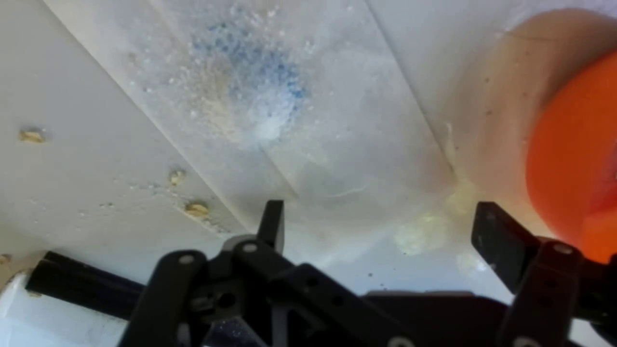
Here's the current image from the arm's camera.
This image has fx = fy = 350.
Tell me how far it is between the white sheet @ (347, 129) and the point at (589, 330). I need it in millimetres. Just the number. 224
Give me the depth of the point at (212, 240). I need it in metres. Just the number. 0.170
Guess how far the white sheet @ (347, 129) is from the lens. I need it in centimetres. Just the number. 15.5
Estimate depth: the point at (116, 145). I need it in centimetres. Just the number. 14.7
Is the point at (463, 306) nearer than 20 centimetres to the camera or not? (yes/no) yes
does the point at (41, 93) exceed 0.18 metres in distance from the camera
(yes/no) no
